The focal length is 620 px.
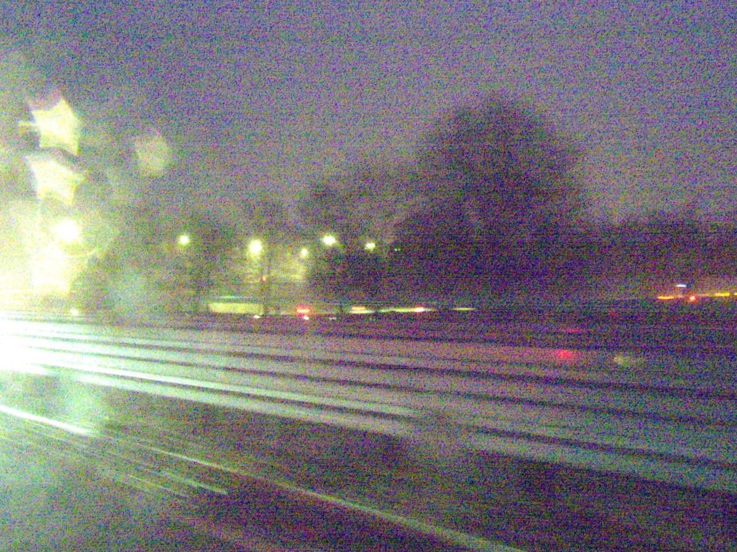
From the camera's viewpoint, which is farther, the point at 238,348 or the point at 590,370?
the point at 238,348

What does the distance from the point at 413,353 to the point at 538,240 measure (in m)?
28.3

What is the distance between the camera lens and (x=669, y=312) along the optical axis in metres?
15.5

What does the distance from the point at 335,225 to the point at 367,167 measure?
413 centimetres

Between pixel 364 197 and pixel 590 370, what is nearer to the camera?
pixel 590 370

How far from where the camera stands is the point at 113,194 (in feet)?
164

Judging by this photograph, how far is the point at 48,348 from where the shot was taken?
6.83 m

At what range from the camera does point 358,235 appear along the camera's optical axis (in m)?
35.9

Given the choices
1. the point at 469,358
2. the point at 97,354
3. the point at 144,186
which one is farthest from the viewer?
the point at 144,186

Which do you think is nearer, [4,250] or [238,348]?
[238,348]

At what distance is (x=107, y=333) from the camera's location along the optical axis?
19.8ft

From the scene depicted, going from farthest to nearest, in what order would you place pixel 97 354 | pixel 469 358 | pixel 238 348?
pixel 97 354
pixel 238 348
pixel 469 358

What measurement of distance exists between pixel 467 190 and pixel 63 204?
35072 mm

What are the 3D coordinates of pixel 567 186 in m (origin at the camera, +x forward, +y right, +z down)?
(32.26, 10.15, -4.43)

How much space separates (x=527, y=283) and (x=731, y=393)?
3611cm

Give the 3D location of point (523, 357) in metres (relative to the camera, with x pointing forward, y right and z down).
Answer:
(3.41, 0.85, 0.43)

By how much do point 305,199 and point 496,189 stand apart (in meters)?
12.5

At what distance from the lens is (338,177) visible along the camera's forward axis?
3945 cm

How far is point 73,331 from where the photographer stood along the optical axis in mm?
6465

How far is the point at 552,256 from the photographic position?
35.2 meters

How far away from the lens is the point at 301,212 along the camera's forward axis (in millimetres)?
37331

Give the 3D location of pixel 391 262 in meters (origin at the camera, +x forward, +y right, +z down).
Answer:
(35.39, 1.30, -0.74)

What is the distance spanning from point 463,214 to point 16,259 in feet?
115
